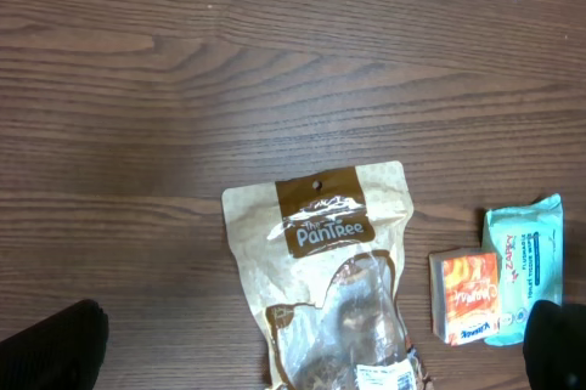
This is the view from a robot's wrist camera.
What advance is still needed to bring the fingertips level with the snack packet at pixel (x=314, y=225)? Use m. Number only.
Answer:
0.191
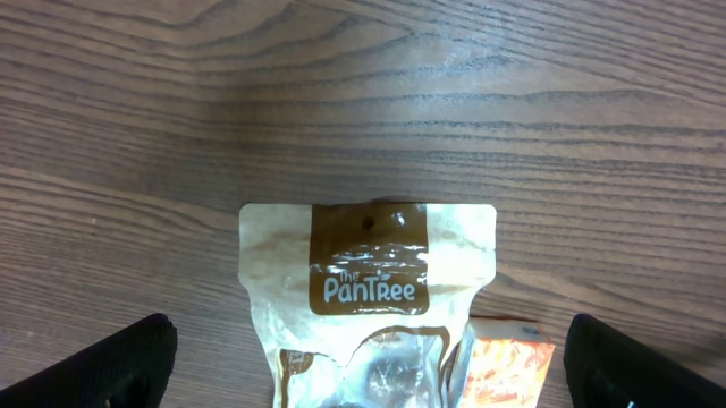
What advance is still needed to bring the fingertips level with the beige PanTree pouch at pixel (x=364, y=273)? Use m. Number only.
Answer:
0.102
